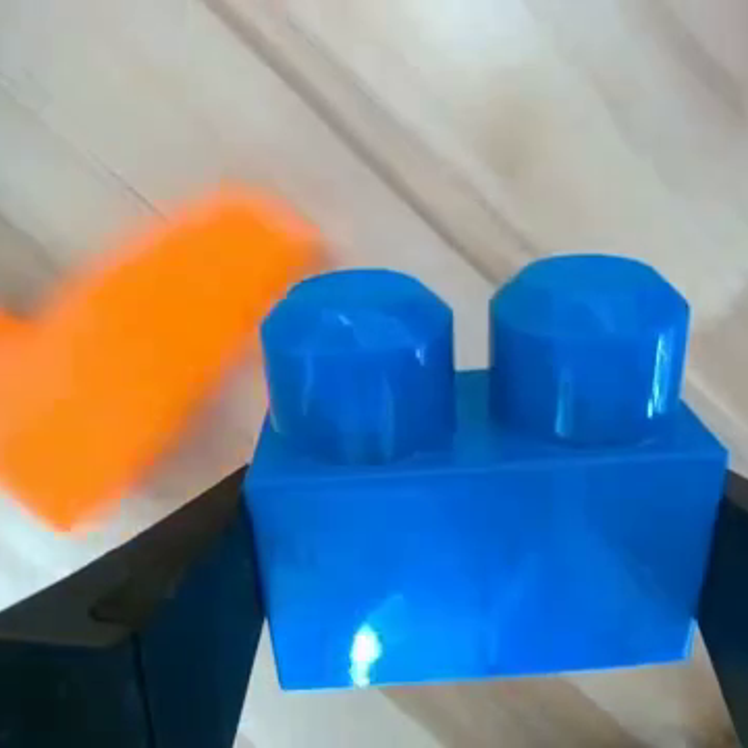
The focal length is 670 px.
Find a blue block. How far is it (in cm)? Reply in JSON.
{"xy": [485, 501], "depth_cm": 8.6}
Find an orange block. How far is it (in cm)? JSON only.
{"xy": [79, 383], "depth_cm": 17.7}
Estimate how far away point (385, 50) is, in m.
0.17
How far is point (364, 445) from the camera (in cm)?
8.5
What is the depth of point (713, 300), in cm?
17.5
